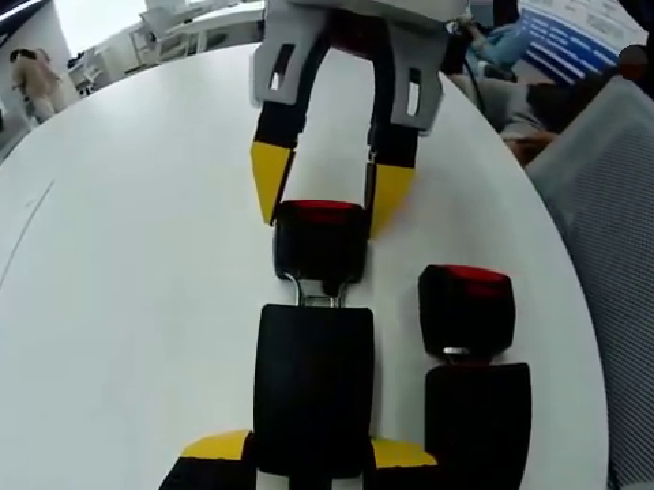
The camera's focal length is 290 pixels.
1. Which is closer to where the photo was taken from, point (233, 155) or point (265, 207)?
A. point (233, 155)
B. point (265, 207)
B. point (265, 207)
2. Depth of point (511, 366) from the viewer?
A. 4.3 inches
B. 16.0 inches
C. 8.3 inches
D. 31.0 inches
A. 4.3 inches
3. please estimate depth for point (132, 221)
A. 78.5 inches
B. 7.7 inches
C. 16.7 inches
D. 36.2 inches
B. 7.7 inches
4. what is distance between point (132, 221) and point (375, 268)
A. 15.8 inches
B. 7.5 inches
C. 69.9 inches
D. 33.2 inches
B. 7.5 inches
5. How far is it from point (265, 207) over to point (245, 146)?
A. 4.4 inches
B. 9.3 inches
A. 4.4 inches
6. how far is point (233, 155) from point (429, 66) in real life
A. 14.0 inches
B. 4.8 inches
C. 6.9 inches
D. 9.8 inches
C. 6.9 inches
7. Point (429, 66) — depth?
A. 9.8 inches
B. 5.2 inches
B. 5.2 inches
